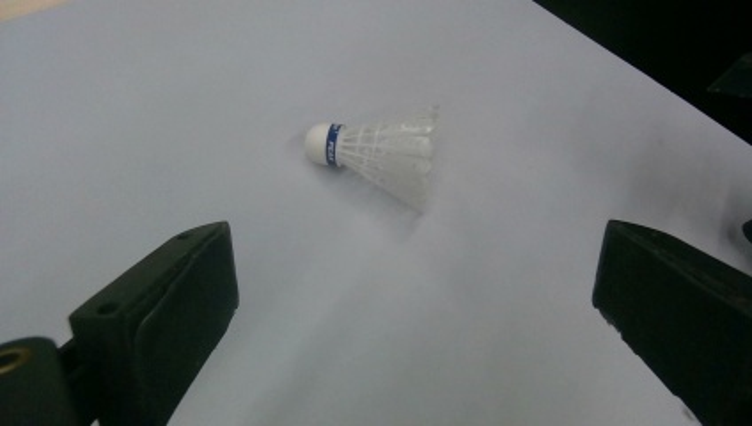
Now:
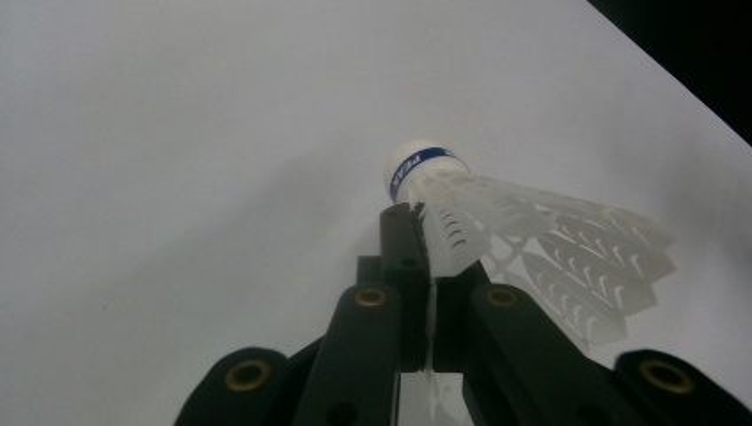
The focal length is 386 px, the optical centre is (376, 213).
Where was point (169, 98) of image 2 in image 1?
[228, 161]
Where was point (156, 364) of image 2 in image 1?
[246, 337]
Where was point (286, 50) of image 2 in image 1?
[303, 110]
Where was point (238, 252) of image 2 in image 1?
[287, 261]
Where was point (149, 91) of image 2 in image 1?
[214, 158]
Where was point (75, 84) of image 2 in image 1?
[168, 161]
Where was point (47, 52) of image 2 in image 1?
[148, 142]
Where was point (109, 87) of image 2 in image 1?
[189, 160]
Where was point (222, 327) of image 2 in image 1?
[283, 311]
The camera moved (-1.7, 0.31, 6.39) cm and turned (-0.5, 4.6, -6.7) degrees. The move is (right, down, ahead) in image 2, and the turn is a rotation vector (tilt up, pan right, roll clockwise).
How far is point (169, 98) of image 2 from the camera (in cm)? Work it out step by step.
In image 1: (228, 161)
Lens distortion: small
Without the rotation = (228, 161) rotated by (0.5, -4.6, 6.7) degrees = (199, 136)
Shift in y = 136 - 98 = 38 px
Pixels from centre = 136 - 213 = -77 px
Depth = (focal length * move down - pixels from centre * move ahead) / shift = (386 * 0.31 - (-77) * 6.39) / 38 = (119.66 - (-492.03)) / 38 = 611.69 / 38 = 16.1 cm
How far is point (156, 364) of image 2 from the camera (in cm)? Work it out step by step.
In image 1: (246, 337)
Lens distortion: small
Without the rotation = (246, 337) rotated by (0.5, -4.6, 6.7) degrees = (197, 319)
Shift in y = 319 - 364 = -45 px
Pixels from centre = 319 - 213 = 106 px
Depth = (focal length * move down - pixels from centre * move ahead) / shift = (386 * 0.31 - 106 * 6.39) / (-45) = (119.66 - 677.34) / (-45) = -557.68 / (-45) = 12.4 cm
